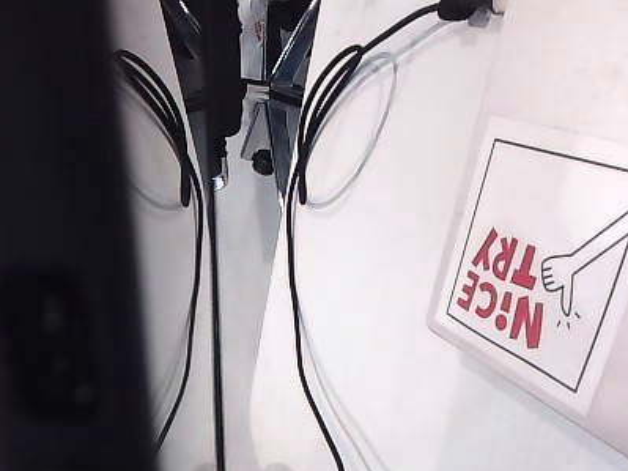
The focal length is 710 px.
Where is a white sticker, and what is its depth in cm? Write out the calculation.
Pixel: (551, 237)
Opposite edges: (511, 376), (584, 137)
Size in pixels = √((584 - 511)² + (376 - 137)²) = 250 px
True size ≈ 9.2 cm
Depth = focal length · true size / size in pixels = 710 · 9.2 / 250 = 26.1 cm
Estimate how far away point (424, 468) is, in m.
0.361
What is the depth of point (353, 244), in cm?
42.5
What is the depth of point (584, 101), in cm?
24.9
